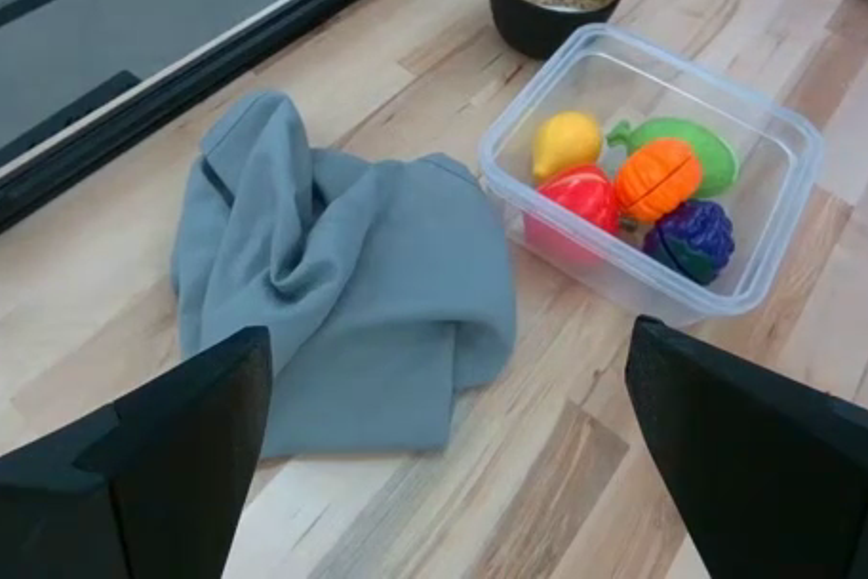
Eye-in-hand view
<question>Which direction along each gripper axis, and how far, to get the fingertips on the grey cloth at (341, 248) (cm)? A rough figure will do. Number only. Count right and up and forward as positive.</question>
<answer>-3, -5, 19</answer>
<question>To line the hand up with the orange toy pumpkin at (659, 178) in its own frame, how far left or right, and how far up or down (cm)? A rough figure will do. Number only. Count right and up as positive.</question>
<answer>15, -3</answer>
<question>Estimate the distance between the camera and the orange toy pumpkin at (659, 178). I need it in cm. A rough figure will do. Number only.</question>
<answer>36</answer>
